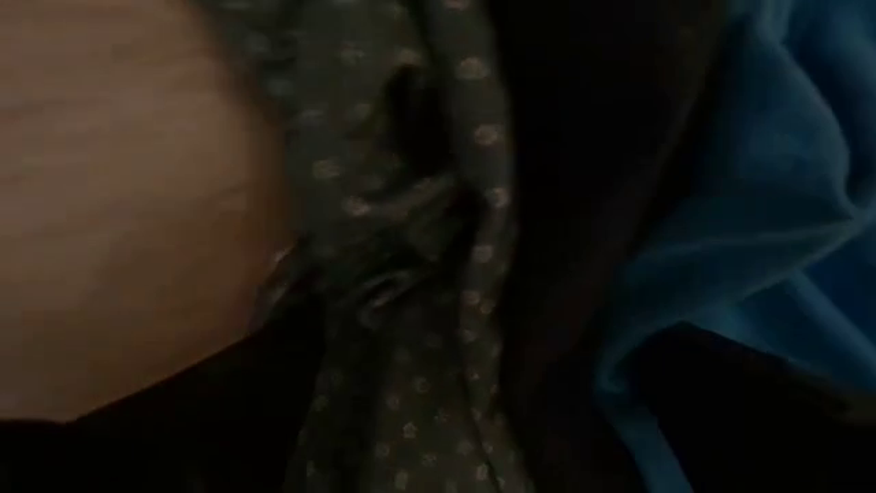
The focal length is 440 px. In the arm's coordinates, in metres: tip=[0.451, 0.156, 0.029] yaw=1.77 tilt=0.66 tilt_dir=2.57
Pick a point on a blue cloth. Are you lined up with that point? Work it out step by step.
Blue cloth: pixel (780, 206)
Where the gripper would land if it went straight down: (482, 328)
Offset right in the image ≈ 0.040 m
Offset up in the image ≈ 0.027 m
Image right, in the arm's axes = (cos(yaw), sin(yaw)) = (cos(1.77), sin(1.77)) = (-0.198, 0.980)
Image up, in the arm's axes = (-sin(yaw), cos(yaw)) = (-0.980, -0.198)
Move = offset right · image right + offset up · image up = 0.040 · (-0.198, 0.980) + 0.027 · (-0.980, -0.198) = (-0.034, 0.034) m
Target = tip + move = (0.451, 0.156) + (-0.034, 0.034) = (0.417, 0.190) m
Length of the move = √((-0.034)² + 0.034²) = 0.048 m
Lined up (within 0.02 m)? 0.048 ≥ 0.02, so no
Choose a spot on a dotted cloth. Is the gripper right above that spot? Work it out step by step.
Dotted cloth: pixel (438, 274)
Where the gripper would land if it went straight down: (482, 328)
Offset right in the image ≈ -0.014 m
Offset up in the image ≈ 0.013 m
Image right, in the arm's axes = (cos(yaw), sin(yaw)) = (cos(1.77), sin(1.77)) = (-0.198, 0.980)
Image up, in the arm's axes = (-sin(yaw), cos(yaw)) = (-0.980, -0.198)
Move = offset right · image right + offset up · image up = -0.014 · (-0.198, 0.980) + 0.013 · (-0.980, -0.198) = (-0.010, -0.016) m
Target = tip + move = (0.451, 0.156) + (-0.010, -0.016) = (0.441, 0.140) m
Length of the move = √((-0.010)² + (-0.016)²) = 0.019 m
Lined up (within 0.02 m)? 0.019 < 0.02, so yes
